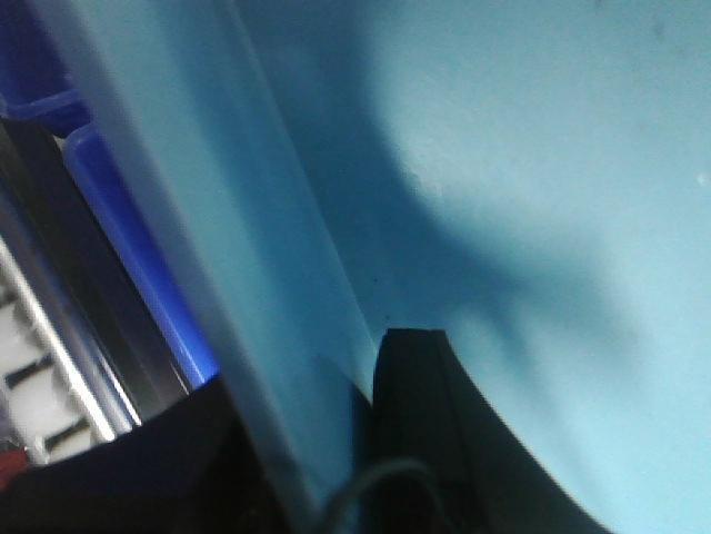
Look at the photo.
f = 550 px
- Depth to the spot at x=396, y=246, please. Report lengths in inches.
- Roughly 6 inches
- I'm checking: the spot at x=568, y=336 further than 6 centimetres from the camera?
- Yes
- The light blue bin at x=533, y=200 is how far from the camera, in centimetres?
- Roughly 13 centimetres
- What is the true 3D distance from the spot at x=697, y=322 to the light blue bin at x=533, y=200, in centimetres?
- Roughly 5 centimetres
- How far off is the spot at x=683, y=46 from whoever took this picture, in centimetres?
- Roughly 12 centimetres
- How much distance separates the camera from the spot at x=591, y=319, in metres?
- Roughly 0.14 metres
